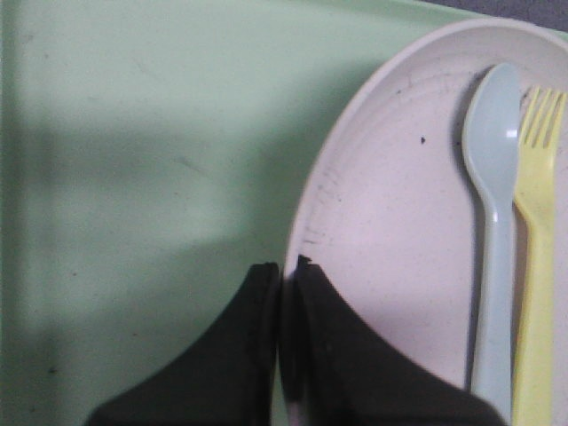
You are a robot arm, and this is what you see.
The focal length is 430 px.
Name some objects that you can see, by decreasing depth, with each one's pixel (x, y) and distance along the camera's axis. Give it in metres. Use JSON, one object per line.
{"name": "yellow plastic fork", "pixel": [540, 131], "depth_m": 0.195}
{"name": "green tray", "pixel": [154, 153], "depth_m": 0.160}

